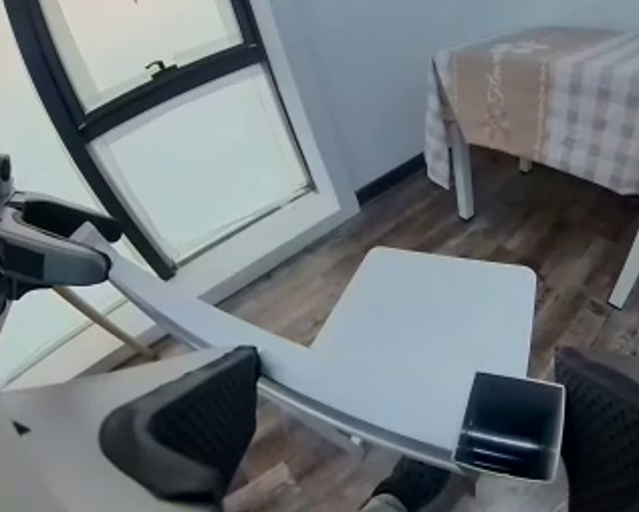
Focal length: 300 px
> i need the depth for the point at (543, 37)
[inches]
The point at (543, 37) sits about 26.3 inches away.
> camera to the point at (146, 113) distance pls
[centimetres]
I'd estimate 123.9 centimetres.
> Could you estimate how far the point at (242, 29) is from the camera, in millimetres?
Maybe 1179 millimetres.
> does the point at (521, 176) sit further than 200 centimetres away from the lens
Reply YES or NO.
NO
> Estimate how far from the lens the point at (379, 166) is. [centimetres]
The camera is 153.5 centimetres from the point at (379, 166).
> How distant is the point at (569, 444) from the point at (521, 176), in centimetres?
Around 162.9 centimetres.
